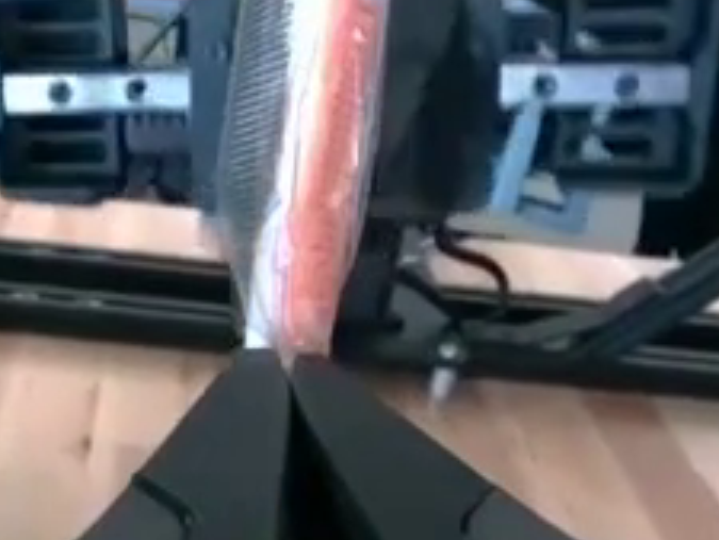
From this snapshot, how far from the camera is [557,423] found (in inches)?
22.81

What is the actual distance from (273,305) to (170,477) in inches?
1.34

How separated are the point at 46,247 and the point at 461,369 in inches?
9.84

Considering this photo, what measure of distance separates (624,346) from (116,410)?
0.286 m

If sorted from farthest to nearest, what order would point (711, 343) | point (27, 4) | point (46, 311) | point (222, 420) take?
point (711, 343) → point (46, 311) → point (27, 4) → point (222, 420)

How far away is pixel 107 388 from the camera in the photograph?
0.522 metres

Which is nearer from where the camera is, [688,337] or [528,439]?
[528,439]

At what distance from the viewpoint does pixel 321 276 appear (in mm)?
108

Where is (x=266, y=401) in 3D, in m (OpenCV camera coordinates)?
(-0.009, 0.012, 0.093)

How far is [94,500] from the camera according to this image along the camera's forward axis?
17.59 inches

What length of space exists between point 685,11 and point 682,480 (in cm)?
34.1

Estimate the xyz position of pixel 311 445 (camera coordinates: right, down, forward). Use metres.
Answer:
(-0.004, 0.015, 0.087)

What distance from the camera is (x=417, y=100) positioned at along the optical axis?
0.235m

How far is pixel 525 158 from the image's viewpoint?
26.8 centimetres

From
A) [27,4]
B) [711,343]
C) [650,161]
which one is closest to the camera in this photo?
[27,4]

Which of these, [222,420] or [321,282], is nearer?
[222,420]

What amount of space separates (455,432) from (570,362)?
95 mm

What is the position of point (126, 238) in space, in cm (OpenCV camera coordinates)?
(-14.8, -2.0, 64.1)

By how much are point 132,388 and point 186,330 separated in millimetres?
52

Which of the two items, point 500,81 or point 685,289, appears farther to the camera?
point 685,289

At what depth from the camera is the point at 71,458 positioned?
46.9 cm

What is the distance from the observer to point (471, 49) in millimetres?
243

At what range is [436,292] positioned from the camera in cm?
62.0
